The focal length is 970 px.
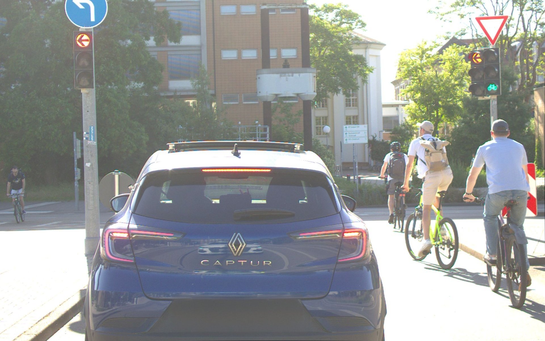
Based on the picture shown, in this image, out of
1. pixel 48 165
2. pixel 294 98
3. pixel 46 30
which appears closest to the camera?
pixel 46 30

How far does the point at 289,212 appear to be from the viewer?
540 cm

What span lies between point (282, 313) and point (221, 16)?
7539 cm

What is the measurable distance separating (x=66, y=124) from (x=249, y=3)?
31.9m

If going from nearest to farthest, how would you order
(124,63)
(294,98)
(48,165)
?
(124,63) < (48,165) < (294,98)

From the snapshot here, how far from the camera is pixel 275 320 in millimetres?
5358

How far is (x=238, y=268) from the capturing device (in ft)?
17.4

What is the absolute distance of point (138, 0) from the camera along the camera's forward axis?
6441 cm

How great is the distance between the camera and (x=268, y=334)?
5.34 m

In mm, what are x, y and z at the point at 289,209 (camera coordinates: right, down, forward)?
(101, 230, 5378)

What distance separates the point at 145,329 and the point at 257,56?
2951 inches

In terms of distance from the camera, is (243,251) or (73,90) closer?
(243,251)

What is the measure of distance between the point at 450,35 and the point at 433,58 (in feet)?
30.2

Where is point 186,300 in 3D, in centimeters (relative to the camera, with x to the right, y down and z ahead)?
(-46, 72, 533)

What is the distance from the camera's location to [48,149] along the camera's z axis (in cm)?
5702

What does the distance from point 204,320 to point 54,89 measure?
49028 millimetres

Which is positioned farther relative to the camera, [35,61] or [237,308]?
[35,61]

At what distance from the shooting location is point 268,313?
5362mm

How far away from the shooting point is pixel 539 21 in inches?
2603

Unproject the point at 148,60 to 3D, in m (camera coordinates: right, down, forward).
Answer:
(-6.90, -5.99, 55.11)

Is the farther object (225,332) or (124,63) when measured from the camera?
(124,63)

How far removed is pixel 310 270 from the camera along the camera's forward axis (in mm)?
5368

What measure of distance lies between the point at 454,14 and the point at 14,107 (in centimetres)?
3484
